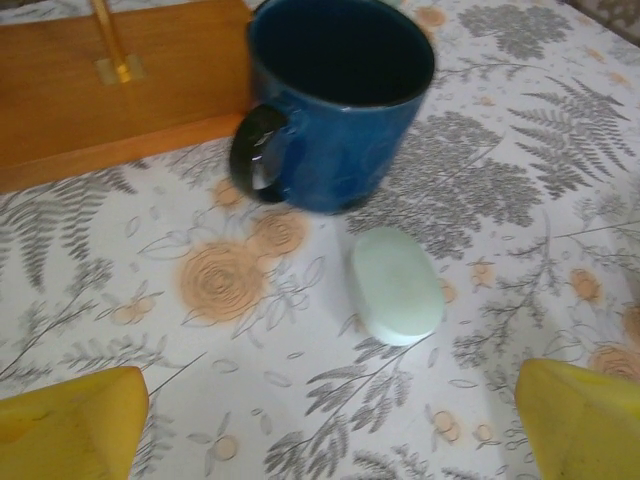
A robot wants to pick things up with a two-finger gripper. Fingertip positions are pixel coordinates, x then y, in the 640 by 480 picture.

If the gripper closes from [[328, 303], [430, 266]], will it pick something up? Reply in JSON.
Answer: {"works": true}

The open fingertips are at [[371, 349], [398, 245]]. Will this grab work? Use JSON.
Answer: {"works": false, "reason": "blocked"}

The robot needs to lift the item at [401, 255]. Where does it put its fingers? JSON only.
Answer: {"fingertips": [[327, 312], [439, 275]]}

